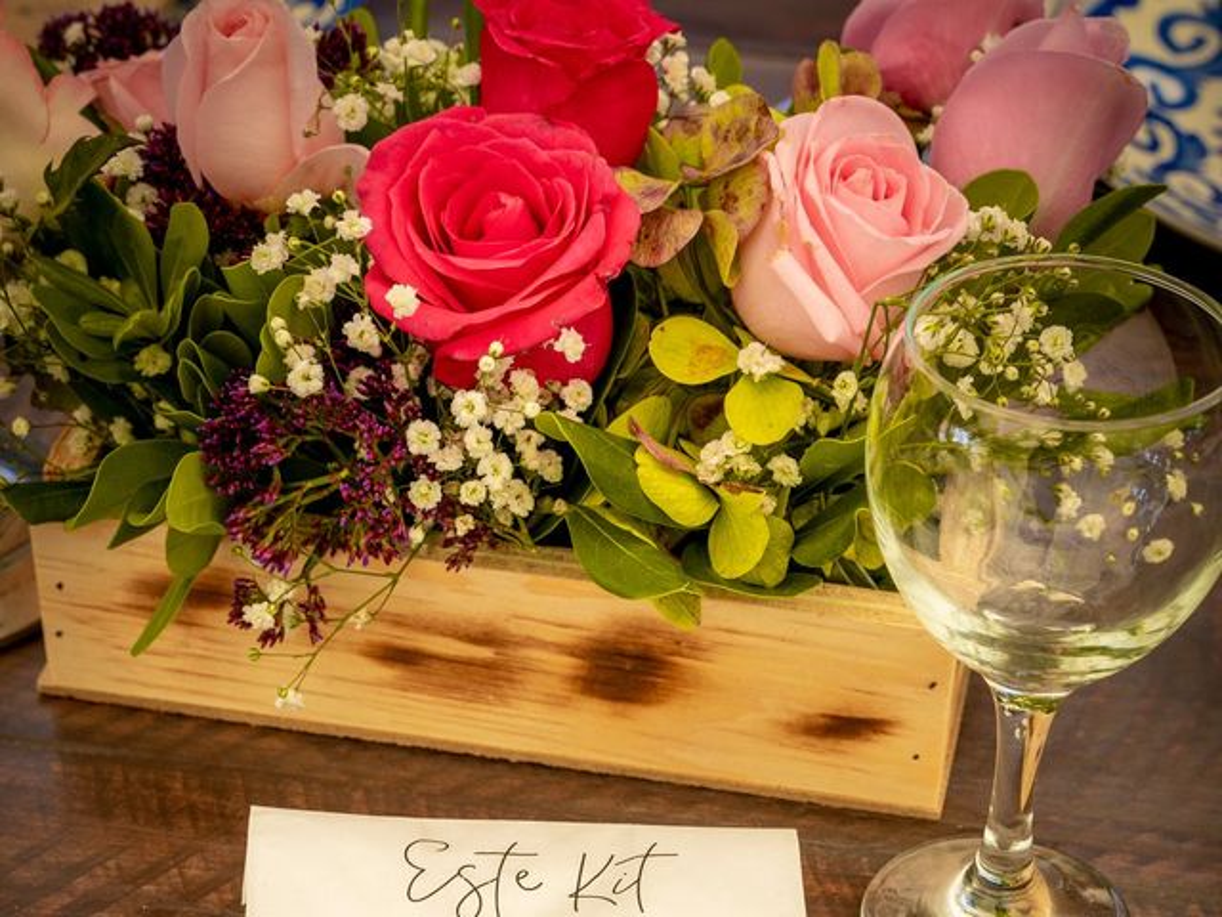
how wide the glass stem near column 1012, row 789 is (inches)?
Somewhere near 0.4 inches.
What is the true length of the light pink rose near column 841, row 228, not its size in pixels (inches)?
I make the light pink rose near column 841, row 228 about 2.5 inches.
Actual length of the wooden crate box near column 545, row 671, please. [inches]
Around 9.3 inches long.
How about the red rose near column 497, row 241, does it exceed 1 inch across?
yep
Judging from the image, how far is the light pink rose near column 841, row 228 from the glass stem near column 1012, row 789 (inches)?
That's roughly 5.5 inches.
